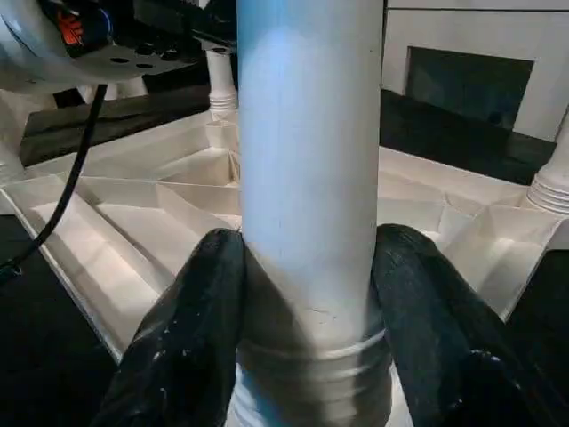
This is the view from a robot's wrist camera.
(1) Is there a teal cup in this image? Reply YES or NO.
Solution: NO.
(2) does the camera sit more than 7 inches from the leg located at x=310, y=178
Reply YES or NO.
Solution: NO.
